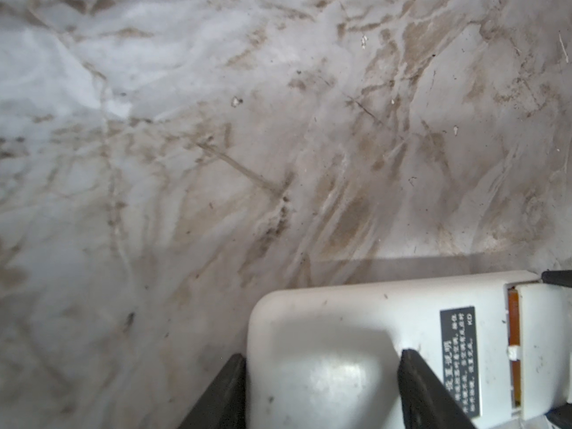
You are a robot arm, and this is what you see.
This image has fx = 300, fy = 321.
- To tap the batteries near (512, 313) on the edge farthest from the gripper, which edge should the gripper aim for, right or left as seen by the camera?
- Right.
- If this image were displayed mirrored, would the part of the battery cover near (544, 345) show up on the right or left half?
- Left.
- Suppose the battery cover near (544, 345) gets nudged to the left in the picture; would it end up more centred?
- Yes.
